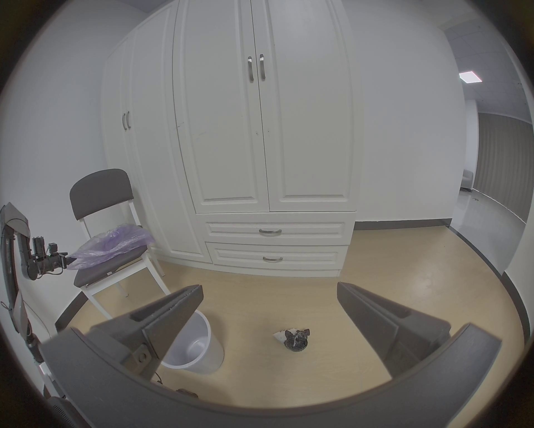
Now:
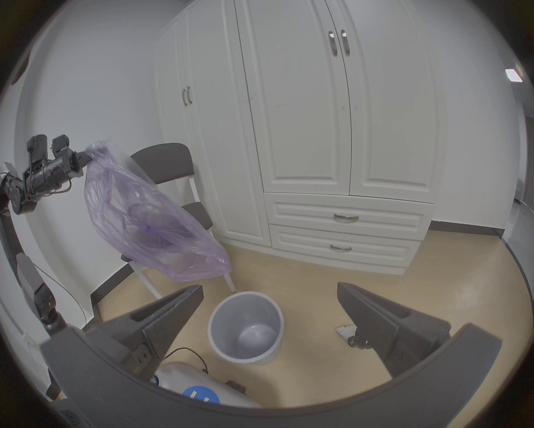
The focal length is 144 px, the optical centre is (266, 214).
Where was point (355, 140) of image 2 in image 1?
[269, 162]
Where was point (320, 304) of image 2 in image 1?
[259, 313]
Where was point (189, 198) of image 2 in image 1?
[131, 222]
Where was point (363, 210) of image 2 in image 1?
[284, 223]
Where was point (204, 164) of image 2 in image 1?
[142, 188]
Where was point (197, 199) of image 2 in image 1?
[138, 222]
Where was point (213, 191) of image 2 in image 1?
[153, 213]
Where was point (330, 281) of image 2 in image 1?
[268, 290]
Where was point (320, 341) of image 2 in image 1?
[261, 347]
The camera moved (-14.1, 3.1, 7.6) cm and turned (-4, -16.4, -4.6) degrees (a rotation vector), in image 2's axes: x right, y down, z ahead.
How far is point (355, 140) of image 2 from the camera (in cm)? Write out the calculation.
Match in image 1: (269, 162)
Lens distortion: too large to triangulate
Depth by eye ≈ 44.1 cm
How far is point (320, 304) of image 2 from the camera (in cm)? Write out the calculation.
Match in image 1: (259, 313)
Lens distortion: too large to triangulate
Depth by eye ≈ 58.5 cm
